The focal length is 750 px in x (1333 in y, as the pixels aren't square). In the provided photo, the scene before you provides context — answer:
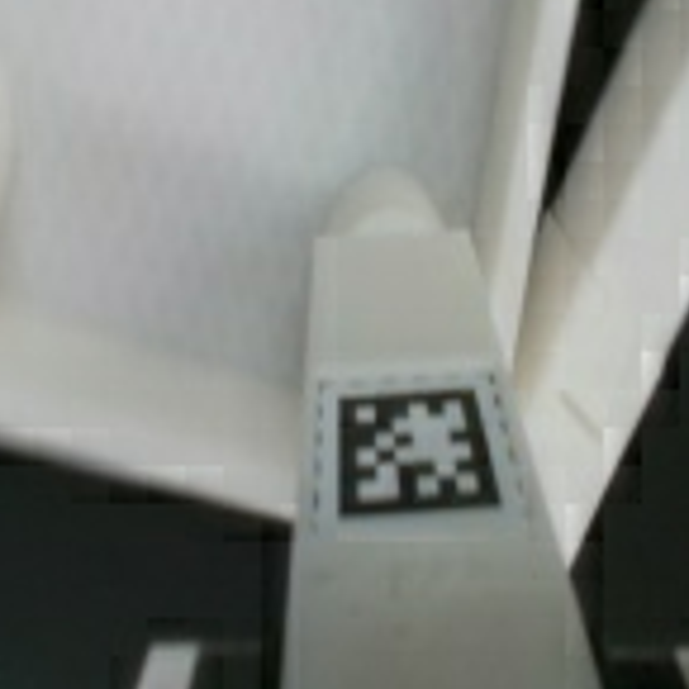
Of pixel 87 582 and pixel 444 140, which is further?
pixel 87 582

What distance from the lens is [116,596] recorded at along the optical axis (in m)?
0.197

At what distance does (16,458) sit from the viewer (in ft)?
0.621

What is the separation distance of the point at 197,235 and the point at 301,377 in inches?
1.23

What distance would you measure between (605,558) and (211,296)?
0.108m

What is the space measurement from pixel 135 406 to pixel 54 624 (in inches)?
1.96

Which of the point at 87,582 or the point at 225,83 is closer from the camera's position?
the point at 225,83

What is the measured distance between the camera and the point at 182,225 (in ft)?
0.581

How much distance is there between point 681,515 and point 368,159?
0.098 m

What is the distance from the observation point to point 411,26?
0.552 ft

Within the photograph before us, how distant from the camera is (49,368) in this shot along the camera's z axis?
0.175 metres

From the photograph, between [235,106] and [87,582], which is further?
[87,582]

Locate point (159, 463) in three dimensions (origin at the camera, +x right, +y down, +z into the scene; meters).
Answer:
(-0.040, 0.015, 0.167)

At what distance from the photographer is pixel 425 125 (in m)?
0.172

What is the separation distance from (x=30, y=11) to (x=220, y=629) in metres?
0.096

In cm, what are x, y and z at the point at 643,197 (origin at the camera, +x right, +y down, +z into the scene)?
(6.0, -1.7, 14.8)

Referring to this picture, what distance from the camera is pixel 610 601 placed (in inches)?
7.77

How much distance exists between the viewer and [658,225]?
149mm

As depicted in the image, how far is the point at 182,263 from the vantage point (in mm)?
179

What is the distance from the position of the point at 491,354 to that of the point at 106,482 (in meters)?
0.118

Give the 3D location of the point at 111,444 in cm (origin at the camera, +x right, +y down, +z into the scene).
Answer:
(-5.1, 1.2, 16.9)
